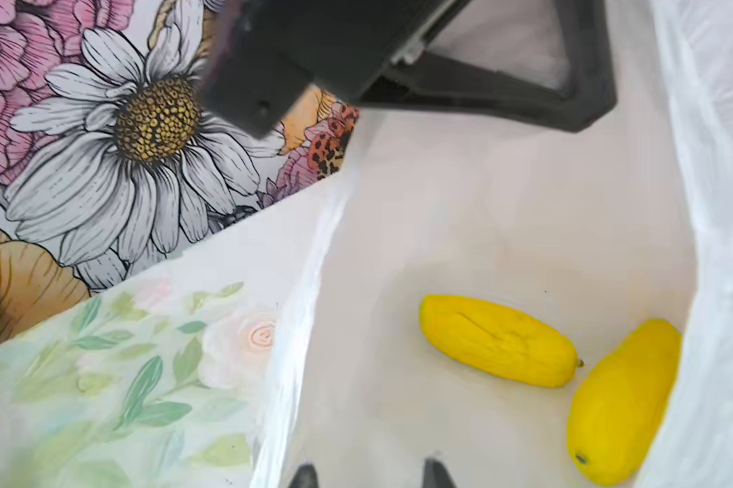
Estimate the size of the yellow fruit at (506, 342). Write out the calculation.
Physical size ≈ 12.1 cm
Edge pixels: (419, 314), (577, 366)
Apparent size = √((577 − 419)² + (366 − 314)²) = 166 px
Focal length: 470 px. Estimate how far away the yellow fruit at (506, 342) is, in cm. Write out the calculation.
Depth = focal length × physical size ÷ apparent size = 470 × 12.1 ÷ 166 = 34.3 cm
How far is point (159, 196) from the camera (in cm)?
56.0
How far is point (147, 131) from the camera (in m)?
0.52
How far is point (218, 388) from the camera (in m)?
0.39
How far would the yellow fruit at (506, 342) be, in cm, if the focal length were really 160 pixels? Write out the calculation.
Depth = focal length × physical size ÷ apparent size = 160 × 12.1 ÷ 166 = 11.7 cm
